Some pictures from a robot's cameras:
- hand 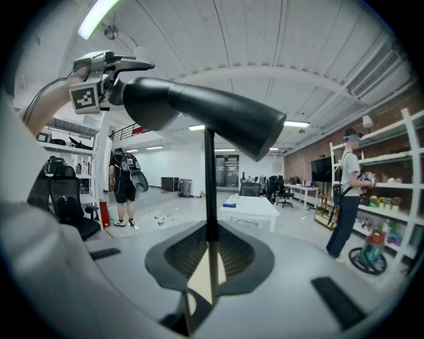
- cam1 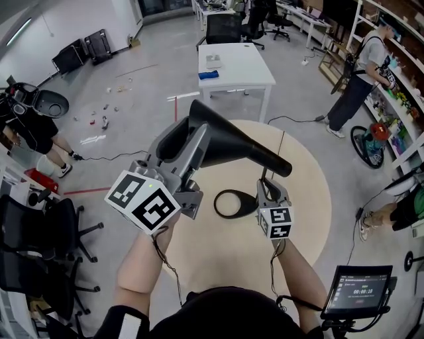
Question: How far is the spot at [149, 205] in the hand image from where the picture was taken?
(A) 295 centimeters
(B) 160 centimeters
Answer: (A) 295 centimeters

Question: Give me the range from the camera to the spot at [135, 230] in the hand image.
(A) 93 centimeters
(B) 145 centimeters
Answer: (B) 145 centimeters

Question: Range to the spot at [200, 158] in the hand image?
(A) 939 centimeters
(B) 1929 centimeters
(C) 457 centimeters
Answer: (C) 457 centimeters

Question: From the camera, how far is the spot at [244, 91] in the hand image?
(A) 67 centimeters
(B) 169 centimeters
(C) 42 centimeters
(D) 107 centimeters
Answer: (B) 169 centimeters

